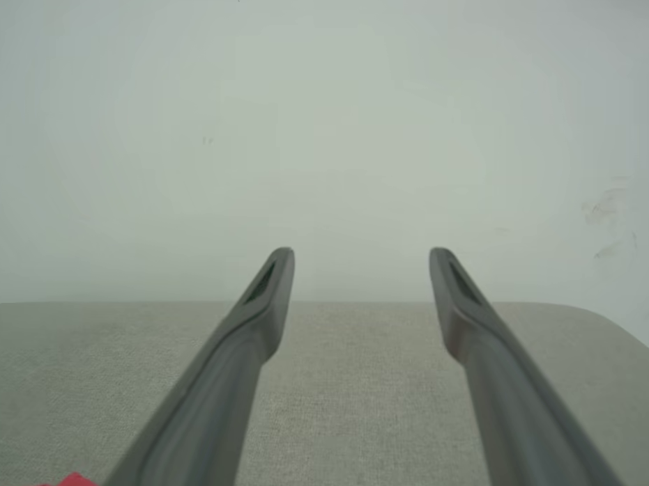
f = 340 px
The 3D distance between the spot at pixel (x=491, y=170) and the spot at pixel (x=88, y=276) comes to 865 millimeters.
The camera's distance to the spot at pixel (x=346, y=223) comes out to 661 millimeters.
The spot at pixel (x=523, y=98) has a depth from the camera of 548 millimeters.
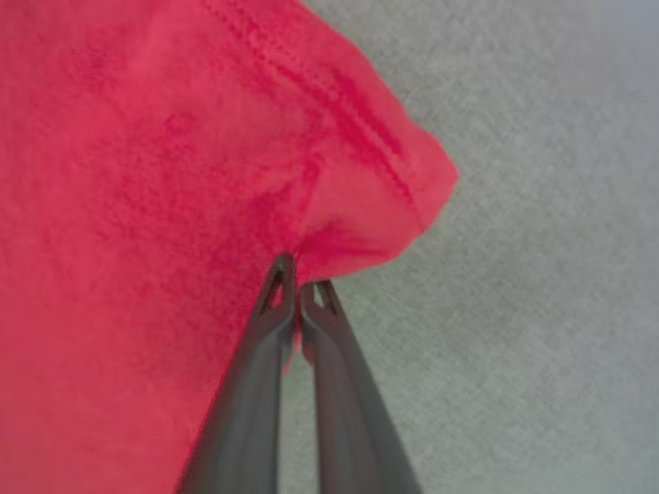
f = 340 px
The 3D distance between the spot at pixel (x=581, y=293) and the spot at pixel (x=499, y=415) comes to 64 millimeters.
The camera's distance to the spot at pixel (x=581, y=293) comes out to 153 millimeters.
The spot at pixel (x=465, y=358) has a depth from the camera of 143 millimeters.
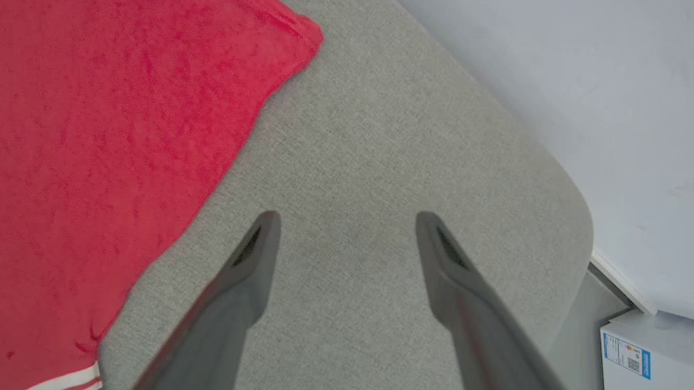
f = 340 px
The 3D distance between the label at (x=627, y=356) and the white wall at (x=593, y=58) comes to 782 millimeters.
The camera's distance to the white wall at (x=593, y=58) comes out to 380 millimeters.
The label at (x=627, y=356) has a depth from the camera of 791 millimeters.
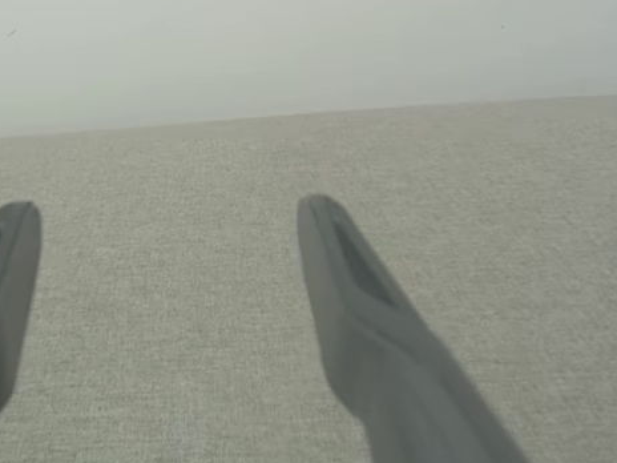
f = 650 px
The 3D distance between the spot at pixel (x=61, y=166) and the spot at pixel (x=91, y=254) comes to 126 millimeters.
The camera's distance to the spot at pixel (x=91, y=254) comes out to 336 millimeters.
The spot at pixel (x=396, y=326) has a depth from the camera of 81 millimeters.
